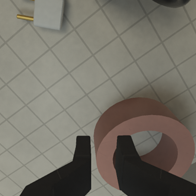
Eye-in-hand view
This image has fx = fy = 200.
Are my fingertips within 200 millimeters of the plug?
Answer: Yep.
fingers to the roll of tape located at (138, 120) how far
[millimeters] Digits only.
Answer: 113
